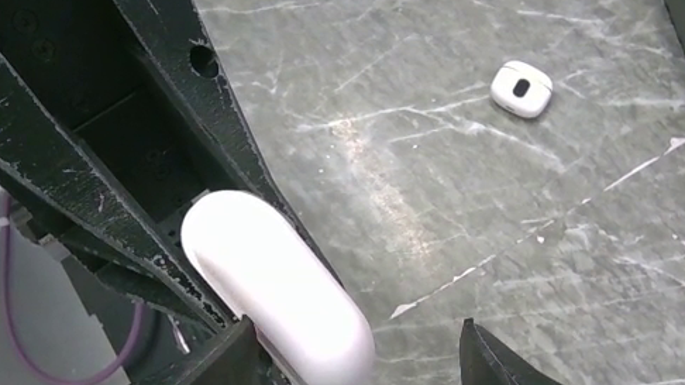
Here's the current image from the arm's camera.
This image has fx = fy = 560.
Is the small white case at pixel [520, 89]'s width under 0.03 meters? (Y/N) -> N
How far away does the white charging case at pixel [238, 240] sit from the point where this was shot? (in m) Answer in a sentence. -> The white charging case at pixel [238, 240] has a depth from the camera of 0.15 meters.
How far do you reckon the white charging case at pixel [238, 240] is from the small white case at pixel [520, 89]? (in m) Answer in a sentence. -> A string stretched from the white charging case at pixel [238, 240] to the small white case at pixel [520, 89] would measure 0.43 meters.
